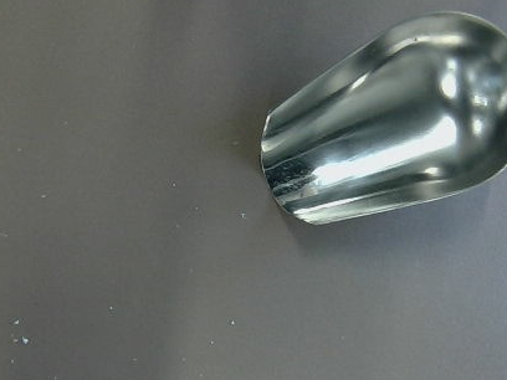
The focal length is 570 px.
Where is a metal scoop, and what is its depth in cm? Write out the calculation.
Position in the image: (419, 117)
Opposite edges: (439, 12), (494, 175)
Size in pixels = sqrt((494 - 439)^2 + (175 - 12)^2) = 172 px
Actual size ≈ 9.2 cm
Distance = focal length * actual size / size in pixels = 570 * 9.2 / 172 = 30.5 cm
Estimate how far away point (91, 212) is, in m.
0.33
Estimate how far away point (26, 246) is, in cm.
32.7
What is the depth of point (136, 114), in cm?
33.4
